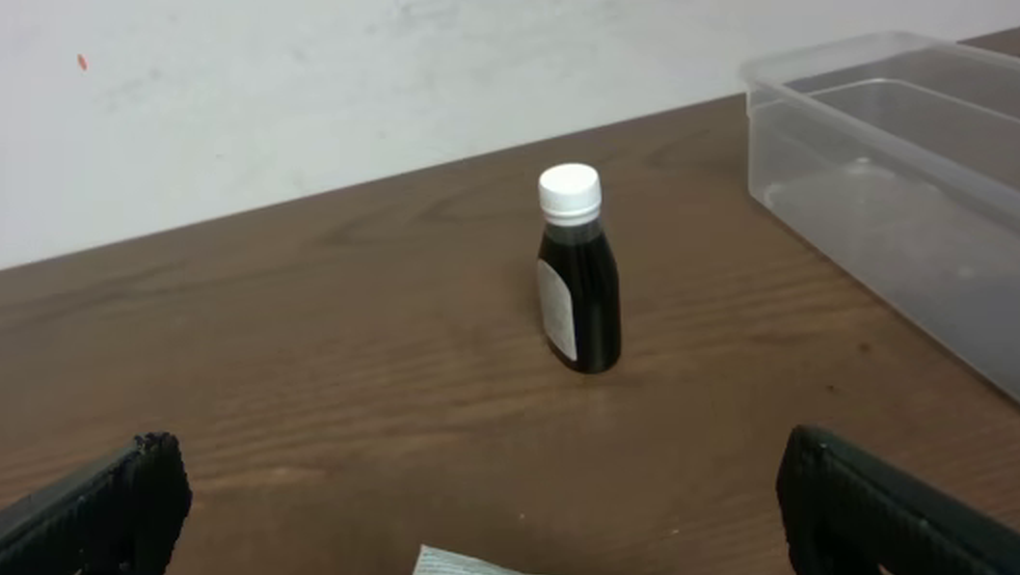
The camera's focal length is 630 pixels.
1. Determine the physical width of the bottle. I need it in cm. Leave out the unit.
3.9
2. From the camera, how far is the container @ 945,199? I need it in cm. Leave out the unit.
28.8
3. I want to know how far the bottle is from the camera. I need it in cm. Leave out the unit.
31.3
